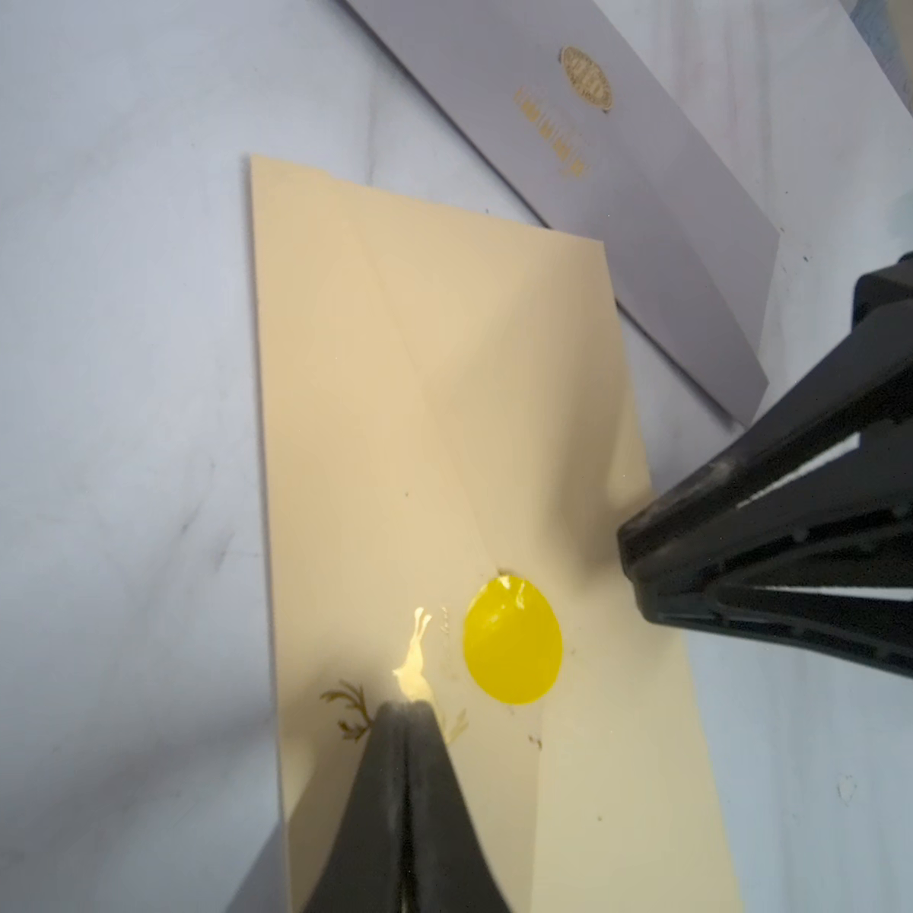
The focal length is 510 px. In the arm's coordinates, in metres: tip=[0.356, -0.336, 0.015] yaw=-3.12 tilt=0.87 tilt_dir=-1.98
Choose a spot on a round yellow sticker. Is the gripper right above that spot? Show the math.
Round yellow sticker: at (513, 638)
Where the gripper would land: (393, 727)
Gap right in the picture ≈ 0.029 m
Gap up in the picture ≈ 0.015 m
Picture right, in the arm's axes = (cos(yaw), sin(yaw)) = (cos(-3.12), sin(-3.12)) = (-1.000, -0.022)
Picture up, in the arm's axes = (-sin(yaw), cos(yaw)) = (0.022, -1.000)
Move = gap right × picture right + gap up × picture up = 0.029 × (-1.000, -0.022) + 0.015 × (0.022, -1.000) = (-0.029, -0.016) m
New position = tip + move = (0.356, -0.336) + (-0.029, -0.016) = (0.327, -0.352) m
Length of the move = √((-0.029)² + (-0.016)²) = 0.033 m
Lined up (within 0.02 m)? 0.033 ≥ 0.02, so no
